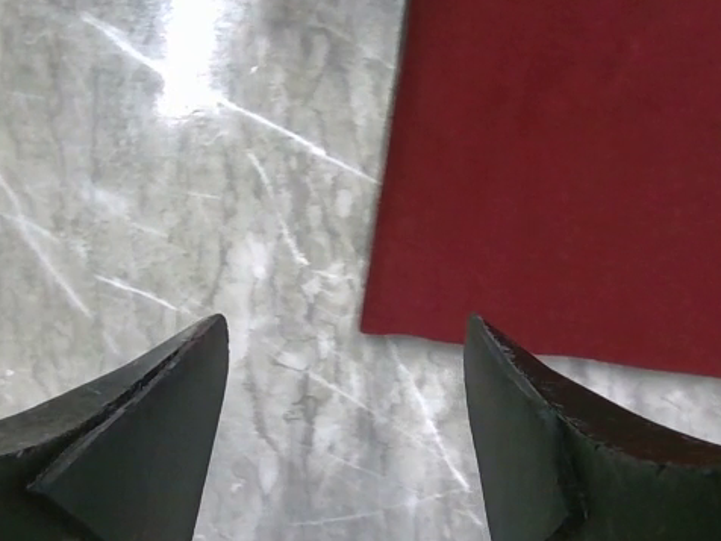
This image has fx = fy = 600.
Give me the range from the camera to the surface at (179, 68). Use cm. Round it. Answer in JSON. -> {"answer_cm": 21}
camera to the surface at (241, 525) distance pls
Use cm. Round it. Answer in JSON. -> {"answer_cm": 22}
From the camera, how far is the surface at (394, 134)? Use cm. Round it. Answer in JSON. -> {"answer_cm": 21}
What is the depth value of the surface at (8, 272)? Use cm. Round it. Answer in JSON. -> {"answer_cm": 21}
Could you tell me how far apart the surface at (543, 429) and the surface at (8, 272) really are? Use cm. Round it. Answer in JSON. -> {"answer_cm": 20}
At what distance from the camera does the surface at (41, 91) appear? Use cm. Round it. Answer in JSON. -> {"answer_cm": 21}
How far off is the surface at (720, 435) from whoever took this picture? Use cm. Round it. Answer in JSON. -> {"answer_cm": 23}
